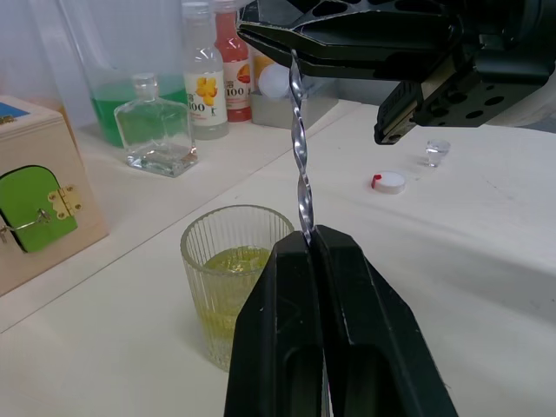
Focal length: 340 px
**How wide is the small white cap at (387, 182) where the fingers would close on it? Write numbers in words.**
four centimetres

